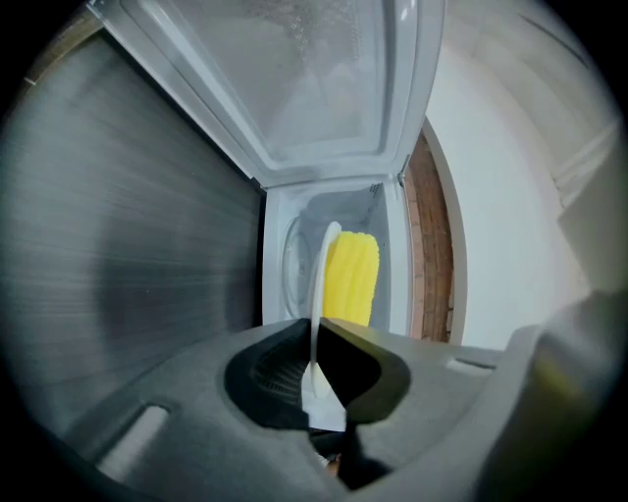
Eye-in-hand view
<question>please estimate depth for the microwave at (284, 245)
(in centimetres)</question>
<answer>25.3 cm</answer>
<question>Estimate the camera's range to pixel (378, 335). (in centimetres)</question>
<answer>7.5 cm</answer>
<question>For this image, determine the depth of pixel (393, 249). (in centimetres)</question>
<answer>19.9 cm</answer>
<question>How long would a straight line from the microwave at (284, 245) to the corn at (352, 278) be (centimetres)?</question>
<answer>15.7 cm</answer>
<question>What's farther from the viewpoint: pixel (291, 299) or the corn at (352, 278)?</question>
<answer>Pixel (291, 299)</answer>
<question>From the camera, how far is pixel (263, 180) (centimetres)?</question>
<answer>22.3 cm</answer>
